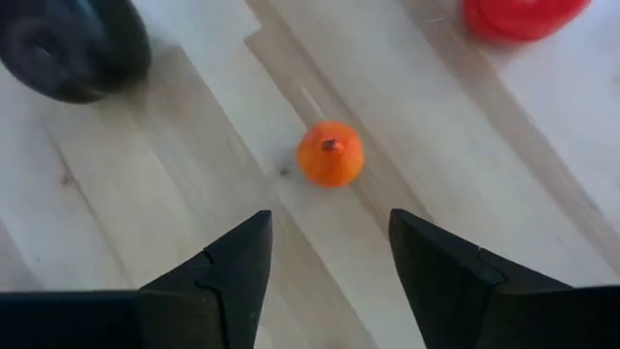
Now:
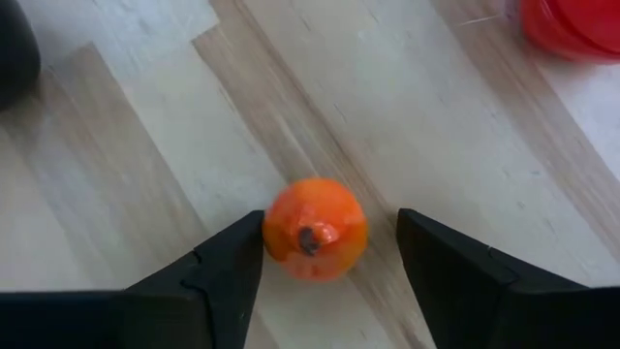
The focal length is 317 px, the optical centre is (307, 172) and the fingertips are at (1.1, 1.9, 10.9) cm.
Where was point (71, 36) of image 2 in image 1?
[166, 40]
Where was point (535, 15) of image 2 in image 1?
[470, 14]
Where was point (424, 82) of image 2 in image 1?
[402, 64]
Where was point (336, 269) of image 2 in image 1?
[343, 176]
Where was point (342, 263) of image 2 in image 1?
[346, 171]
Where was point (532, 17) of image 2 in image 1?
[469, 15]
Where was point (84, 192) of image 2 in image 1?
[179, 145]
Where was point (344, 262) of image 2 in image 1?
[348, 171]
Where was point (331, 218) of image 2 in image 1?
[340, 140]
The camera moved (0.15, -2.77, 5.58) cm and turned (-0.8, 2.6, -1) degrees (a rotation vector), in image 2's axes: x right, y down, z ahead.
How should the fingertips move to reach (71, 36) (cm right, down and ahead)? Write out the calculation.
In image 1: (166, 40)
Lens distortion: small
Without the rotation = (166, 40) rotated by (0.8, -2.6, 1) degrees = (150, 29)
Parallax in x = 150 − 71 = 79 px
Pixels from centre = 150 − 307 = -157 px
Depth = (focal length × move right − pixels from centre × move ahead) ÷ parallax = (317 × 0.15 − (-157) × 5.58) ÷ 79 = (47.55 − (-876.06)) ÷ 79 = 923.61 ÷ 79 = 11.7 cm
Right of the camera = (x − centre x) × depth ÷ focal length = (71 − 307) × 11.7 ÷ 317 = -8.7 cm
Down from the camera = (y − centre y) × depth ÷ focal length = (36 − 172) × 11.7 ÷ 317 = -5.0 cm
From the fingertips = (right, down, depth) − fingertips = (-8.7, -5.0, 11.7) − (1.1, 1.9, 10.9) = (-9.8, -6.9, 0.8) cm
Between the fingers? no
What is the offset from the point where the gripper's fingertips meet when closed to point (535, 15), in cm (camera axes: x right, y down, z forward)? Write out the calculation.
In image 1: (470, 14)
Lens distortion: small
Without the rotation = (470, 14) rotated by (0.8, -2.6, 1) degrees = (456, 15)
Parallax in x = 456 − 535 = -79 px
Pixels from centre = 456 − 307 = 149 px
Depth = (focal length × move right − pixels from centre × move ahead) ÷ parallax = (317 × 0.15 − 149 × 5.58) ÷ (-79) = (47.55 − 831.42) ÷ (-79) = -783.87 ÷ (-79) = 9.9 cm
Right of the camera ≈ 7.3 cm
Down from the camera ≈ -5.0 cm
From the fingertips = (right, down, depth) − fingertips = (7.3, -5.0, 9.9) − (1.1, 1.9, 10.9) = (6.2, -6.9, -1.0) cm
Between the fingers? no
